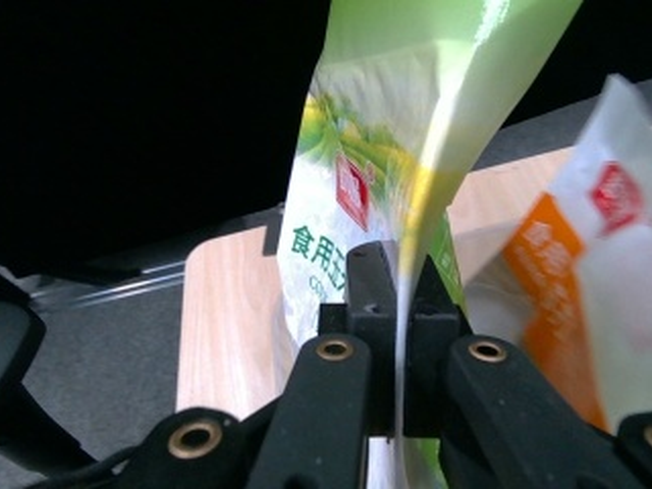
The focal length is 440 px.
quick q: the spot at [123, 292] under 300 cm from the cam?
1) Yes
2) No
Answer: 1
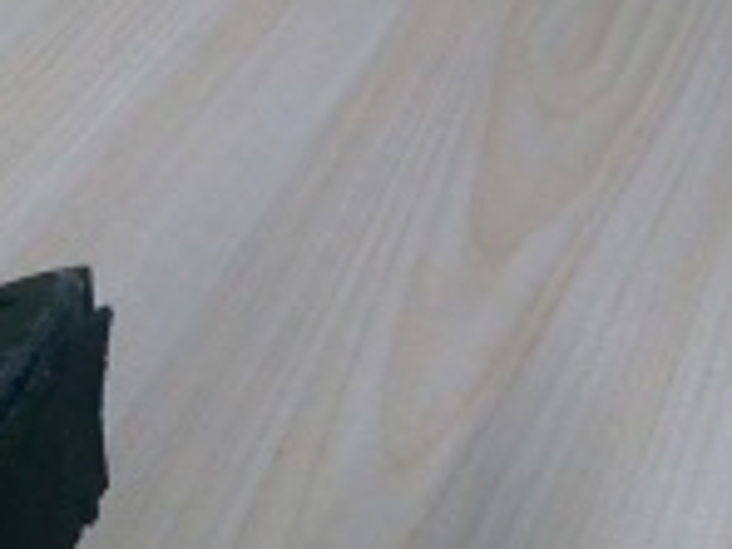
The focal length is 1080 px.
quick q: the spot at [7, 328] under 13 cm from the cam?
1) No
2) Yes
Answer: 2
